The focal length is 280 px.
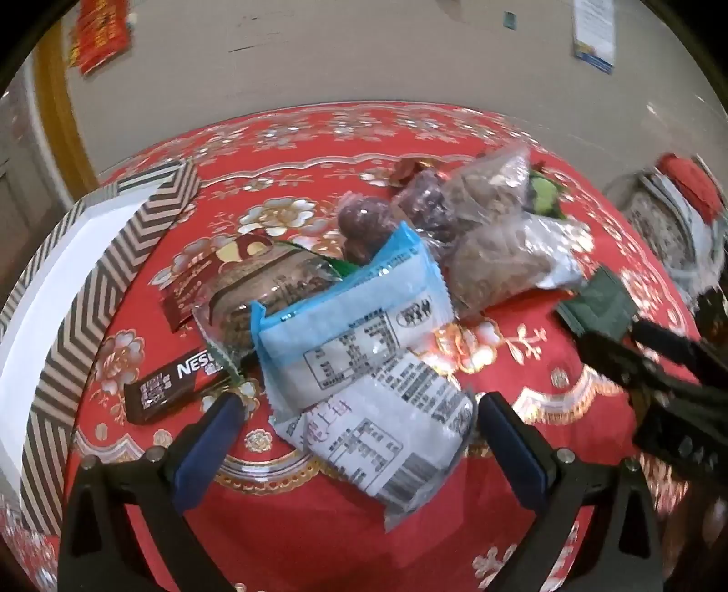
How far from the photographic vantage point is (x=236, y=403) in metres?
0.100

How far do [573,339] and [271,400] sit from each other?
164 mm

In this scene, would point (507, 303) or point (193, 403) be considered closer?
point (193, 403)

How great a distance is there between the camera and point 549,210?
16.1 cm

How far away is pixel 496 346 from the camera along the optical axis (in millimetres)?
130

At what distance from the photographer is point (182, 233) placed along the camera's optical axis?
18.8cm

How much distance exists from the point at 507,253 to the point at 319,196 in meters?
0.152

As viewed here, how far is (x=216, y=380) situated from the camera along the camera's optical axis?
11.2 cm

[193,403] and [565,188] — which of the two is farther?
[565,188]

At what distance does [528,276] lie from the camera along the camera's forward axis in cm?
11.7

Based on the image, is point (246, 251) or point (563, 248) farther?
point (246, 251)

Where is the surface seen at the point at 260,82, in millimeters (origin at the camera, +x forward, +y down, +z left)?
(385, -457, 197)

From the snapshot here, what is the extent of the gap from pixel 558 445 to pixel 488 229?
113 mm

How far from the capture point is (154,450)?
61mm

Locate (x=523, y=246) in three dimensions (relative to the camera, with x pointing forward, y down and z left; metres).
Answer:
(0.114, -0.032, -0.078)

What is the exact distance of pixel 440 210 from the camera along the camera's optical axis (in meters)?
0.141

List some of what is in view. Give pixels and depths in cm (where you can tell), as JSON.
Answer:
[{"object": "blue-and-white packet", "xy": [351, 314], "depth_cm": 9.2}, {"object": "white printed packet", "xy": [378, 433], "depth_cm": 8.8}, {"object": "brown sachet", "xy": [196, 283]}, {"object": "Nestle bar", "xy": [169, 387], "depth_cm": 10.4}, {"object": "chevron-patterned box", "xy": [91, 273]}]

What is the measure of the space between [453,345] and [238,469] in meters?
0.114
